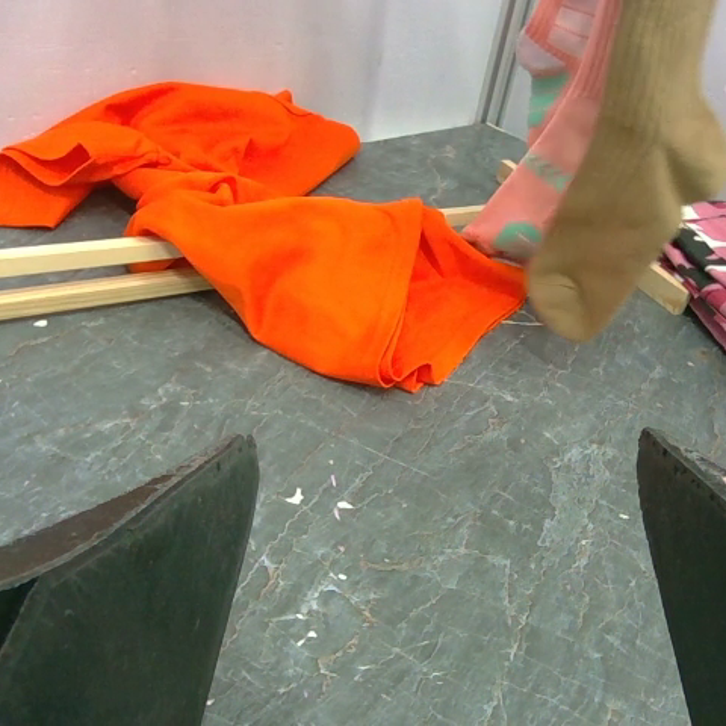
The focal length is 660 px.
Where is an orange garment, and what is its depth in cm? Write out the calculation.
Pixel: (357, 286)
Endpoints: (59, 123), (499, 321)
Size in pixels = √((499 - 59)² + (321 - 123)²) = 482 px
True size ≈ 35.7 cm
Distance = focal length × true size / size in pixels = 660 × 35.7 / 482 = 48.9 cm
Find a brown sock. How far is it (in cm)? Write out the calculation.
Pixel: (655, 165)
Endpoints: (587, 150), (712, 194)
Size in pixels = √((712 - 587)² + (194 - 150)²) = 133 px
True size ≈ 8.0 cm
Distance = focal length × true size / size in pixels = 660 × 8.0 / 133 = 39.7 cm
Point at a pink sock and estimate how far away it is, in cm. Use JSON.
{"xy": [508, 226], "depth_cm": 48.1}
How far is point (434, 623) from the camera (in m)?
0.30
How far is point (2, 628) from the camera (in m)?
0.06
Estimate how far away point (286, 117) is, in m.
0.64
